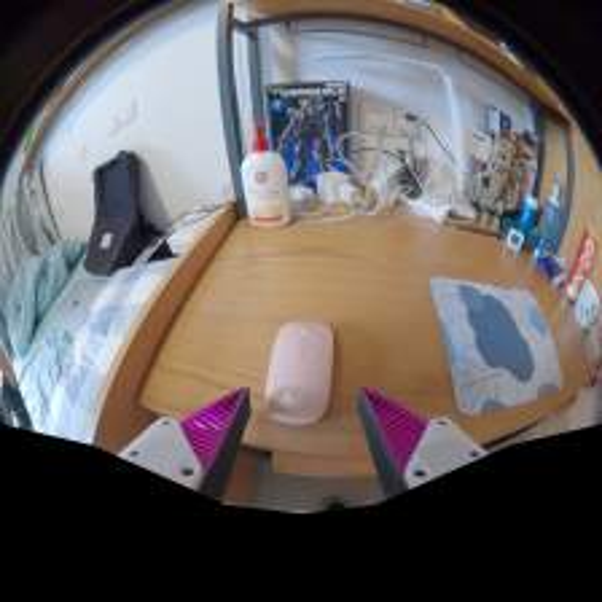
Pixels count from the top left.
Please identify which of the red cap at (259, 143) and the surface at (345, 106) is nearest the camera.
The red cap at (259, 143), I think.

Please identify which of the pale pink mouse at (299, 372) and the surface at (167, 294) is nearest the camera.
The pale pink mouse at (299, 372), I think.

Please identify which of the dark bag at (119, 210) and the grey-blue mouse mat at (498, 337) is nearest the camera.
The grey-blue mouse mat, I think.

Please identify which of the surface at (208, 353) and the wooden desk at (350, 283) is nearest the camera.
The surface at (208, 353), I think.

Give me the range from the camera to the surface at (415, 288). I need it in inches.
12.1 inches, roughly.

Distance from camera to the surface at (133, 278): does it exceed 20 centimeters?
Yes.

